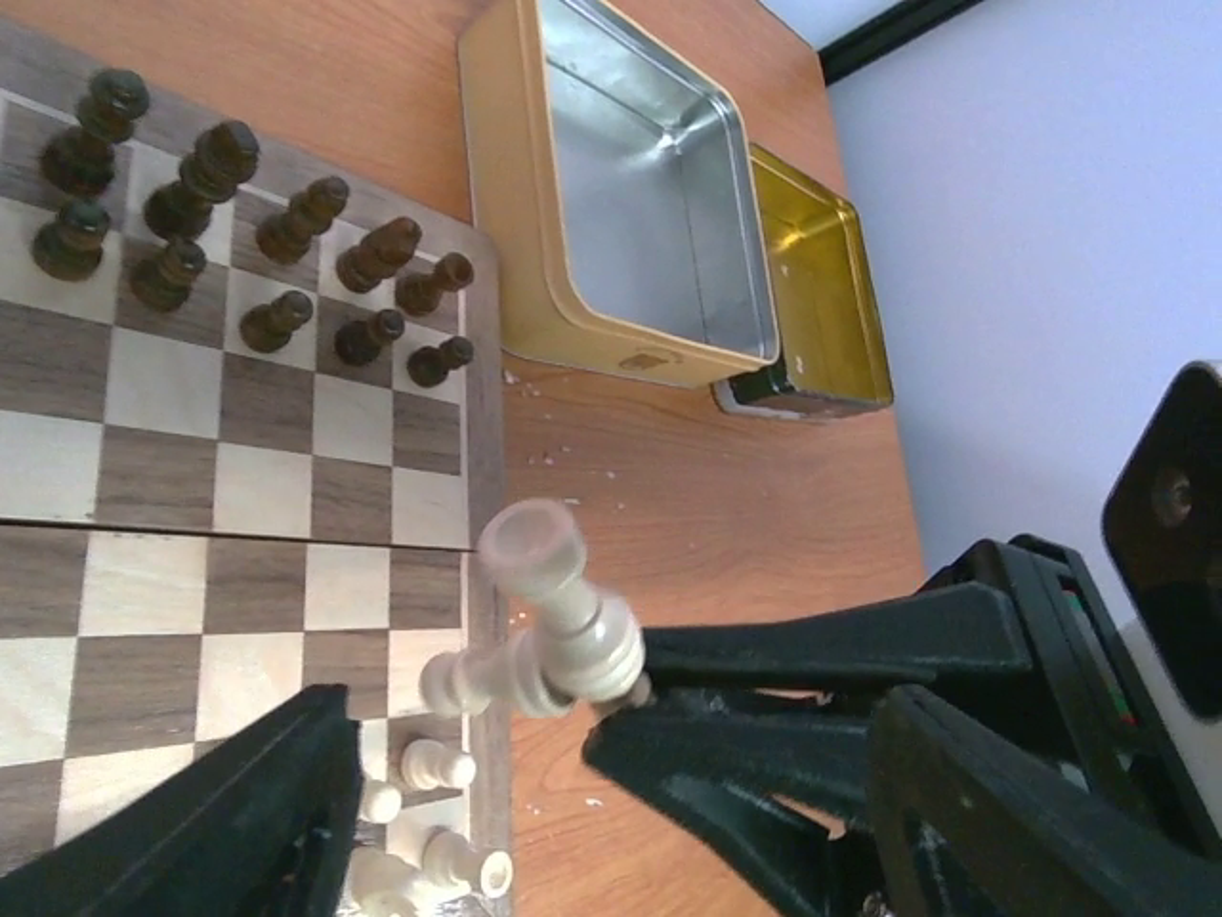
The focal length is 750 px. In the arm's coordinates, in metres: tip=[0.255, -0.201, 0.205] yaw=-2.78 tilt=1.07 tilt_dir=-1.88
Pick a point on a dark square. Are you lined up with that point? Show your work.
Dark square: pixel (134, 682)
Going straight down, the gripper lands at: (156, 722)
Offset right in the image ≈ -0.007 m
Offset up in the image ≈ 0.010 m
Image right, in the arm's axes = (cos(yaw), sin(yaw)) = (cos(-2.78), sin(-2.78)) = (-0.935, -0.354)
Image up, in the arm's axes = (-sin(yaw), cos(yaw)) = (0.354, -0.935)
Move = offset right · image right + offset up · image up = -0.007 · (-0.935, -0.354) + 0.010 · (0.354, -0.935) = (0.010, -0.007) m
Target = tip + move = (0.255, -0.201) + (0.010, -0.007) = (0.265, -0.208) m
Length of the move = √(0.010² + (-0.007)²) = 0.012 m
Lined up (within 0.02 m)? 0.012 < 0.02, so yes
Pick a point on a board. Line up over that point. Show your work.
Board: pixel (239, 526)
Going straight down, the gripper lands at: (156, 722)
Offset right in the image ≈ 0.013 m
Offset up in the image ≈ 0.057 m
Image right, in the arm's axes = (cos(yaw), sin(yaw)) = (cos(-2.78), sin(-2.78)) = (-0.935, -0.354)
Image up, in the arm's axes = (-sin(yaw), cos(yaw)) = (0.354, -0.935)
Move = offset right · image right + offset up · image up = 0.013 · (-0.935, -0.354) + 0.057 · (0.354, -0.935) = (0.008, -0.058) m
Target = tip + move = (0.255, -0.201) + (0.008, -0.058) = (0.263, -0.259) m
Length of the move = √(0.008² + (-0.058)²) = 0.059 m
Lined up already (within 0.02 m)? 0.059 ≥ 0.02, so no
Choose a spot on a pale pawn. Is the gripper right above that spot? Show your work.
Pale pawn: pixel (430, 765)
Going straight down, the gripper lands at: (156, 722)
Offset right in the image ≈ 0.081 m
Offset up in the image ≈ -0.014 m
Image right, in the arm's axes = (cos(yaw), sin(yaw)) = (cos(-2.78), sin(-2.78)) = (-0.935, -0.354)
Image up, in the arm's axes = (-sin(yaw), cos(yaw)) = (0.354, -0.935)
Move = offset right · image right + offset up · image up = 0.081 · (-0.935, -0.354) + (-0.014) · (0.354, -0.935) = (-0.081, -0.016) m
Target = tip + move = (0.255, -0.201) + (-0.081, -0.016) = (0.174, -0.217) m
Length of the move = √((-0.081)² + (-0.016)²) = 0.083 m
Lined up (within 0.02 m)? 0.083 ≥ 0.02, so no
